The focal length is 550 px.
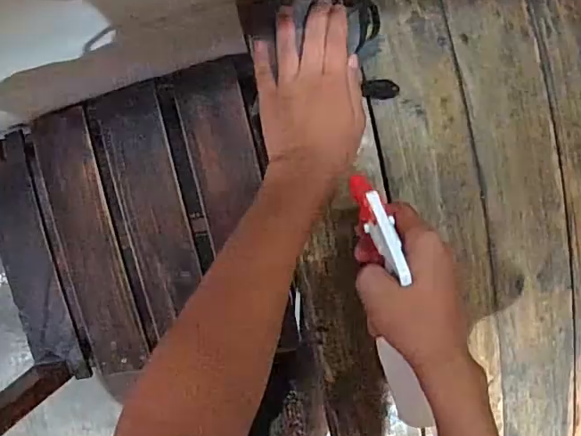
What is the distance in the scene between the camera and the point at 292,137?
452mm

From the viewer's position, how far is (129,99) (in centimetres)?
79.3

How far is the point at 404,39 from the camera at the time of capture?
517 millimetres

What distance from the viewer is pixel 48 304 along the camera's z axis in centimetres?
84.7

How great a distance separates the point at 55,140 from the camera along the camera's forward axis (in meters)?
0.808

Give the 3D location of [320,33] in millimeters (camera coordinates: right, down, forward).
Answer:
(28, -167, 474)

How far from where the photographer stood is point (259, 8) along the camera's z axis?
503 millimetres

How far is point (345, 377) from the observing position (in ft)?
1.817

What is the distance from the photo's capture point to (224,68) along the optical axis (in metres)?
0.790

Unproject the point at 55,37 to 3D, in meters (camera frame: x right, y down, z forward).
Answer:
(-0.238, -0.198, 0.513)

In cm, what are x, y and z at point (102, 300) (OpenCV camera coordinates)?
(-30.4, 12.7, 83.9)

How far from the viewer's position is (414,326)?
1.111ft
